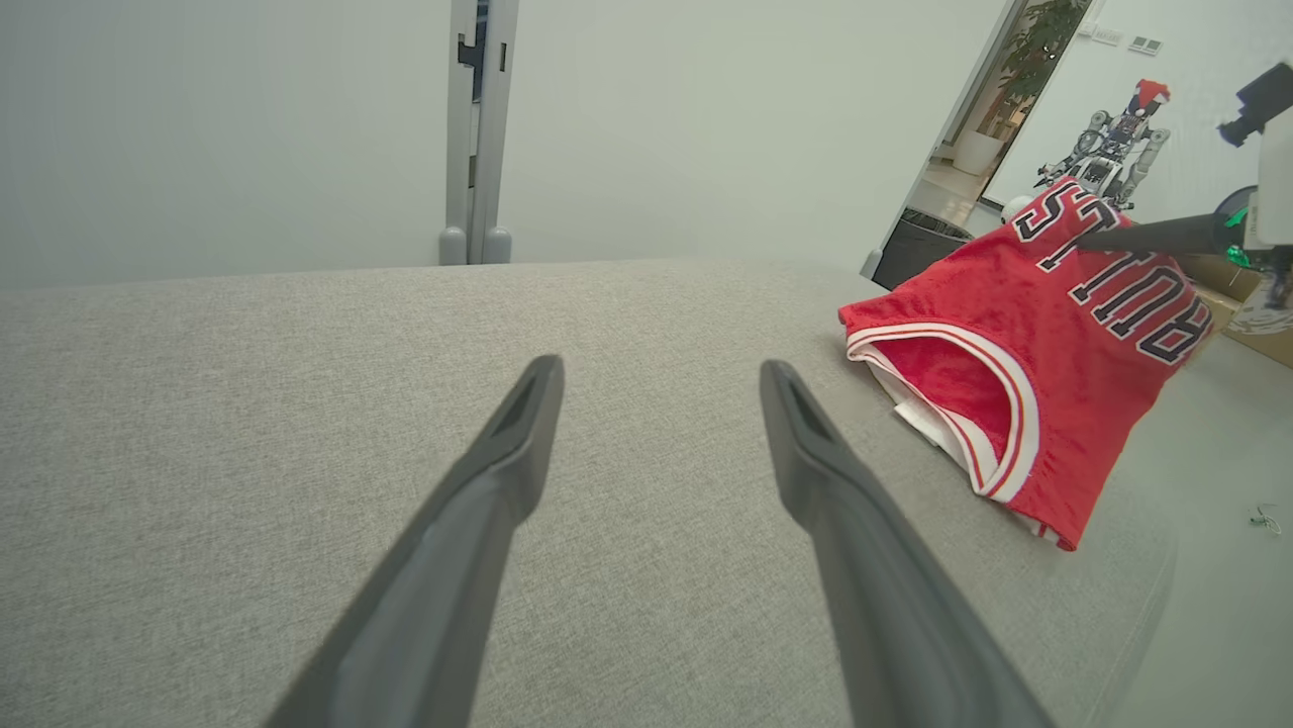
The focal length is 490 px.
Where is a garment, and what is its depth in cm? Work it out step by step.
Position in the image: (1020, 375)
Edge pixels: (940, 445), (1143, 254)
Size in the image = sqrt((1143 - 940)^2 + (445 - 254)^2) = 279 px
Physical size: about 18.6 cm
Depth = focal length * physical size / size in the image = 490 * 18.6 / 279 = 32.7 cm
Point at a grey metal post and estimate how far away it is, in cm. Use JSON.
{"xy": [493, 135], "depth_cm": 70.8}
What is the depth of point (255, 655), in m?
0.161
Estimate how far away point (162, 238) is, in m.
0.575
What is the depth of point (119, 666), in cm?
14.7
